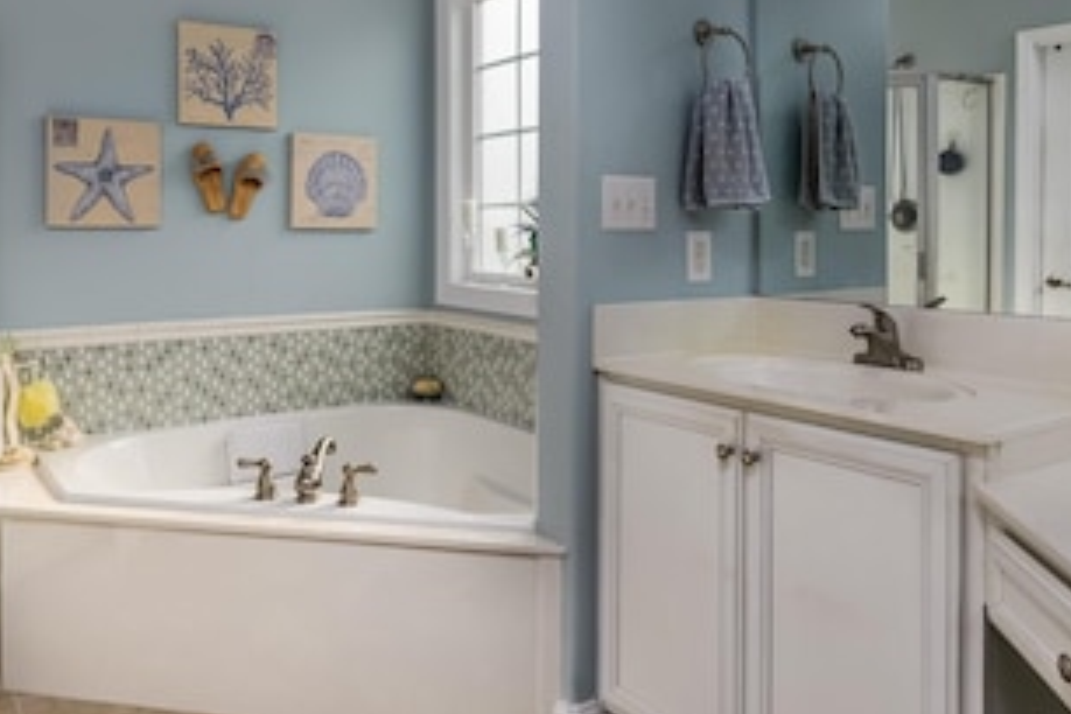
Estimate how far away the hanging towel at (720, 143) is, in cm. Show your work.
Edge pixels: (720, 75), (727, 210)
Physical size ≈ 30.7 cm
Size in pixels = sqrt((727 - 720)^2 + (210 - 75)^2) = 135 px
Focal length ≈ 910 px
Depth = focal length * physical size / size in pixels = 910 * 30.7 / 135 = 206.9 cm
